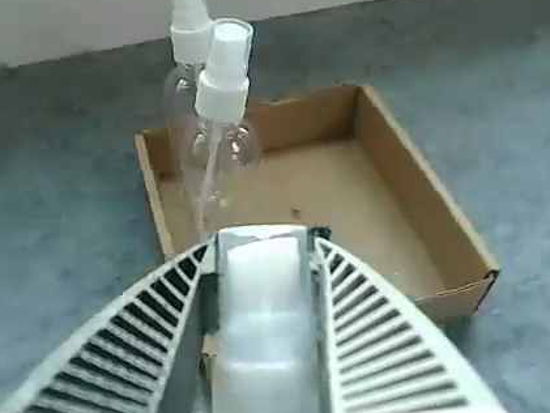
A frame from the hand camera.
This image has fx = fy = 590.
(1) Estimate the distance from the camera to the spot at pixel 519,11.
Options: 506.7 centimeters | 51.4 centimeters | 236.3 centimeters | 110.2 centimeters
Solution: 51.4 centimeters
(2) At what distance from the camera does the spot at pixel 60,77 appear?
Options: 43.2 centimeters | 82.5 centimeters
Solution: 43.2 centimeters
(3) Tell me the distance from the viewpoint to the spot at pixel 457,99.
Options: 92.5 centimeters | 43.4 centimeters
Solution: 43.4 centimeters
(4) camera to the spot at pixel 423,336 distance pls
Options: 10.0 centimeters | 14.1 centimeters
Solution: 10.0 centimeters
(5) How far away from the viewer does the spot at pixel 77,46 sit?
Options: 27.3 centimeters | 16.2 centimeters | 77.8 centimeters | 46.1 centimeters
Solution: 46.1 centimeters
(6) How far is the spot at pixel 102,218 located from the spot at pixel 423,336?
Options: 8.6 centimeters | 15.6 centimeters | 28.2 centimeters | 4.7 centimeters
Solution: 28.2 centimeters
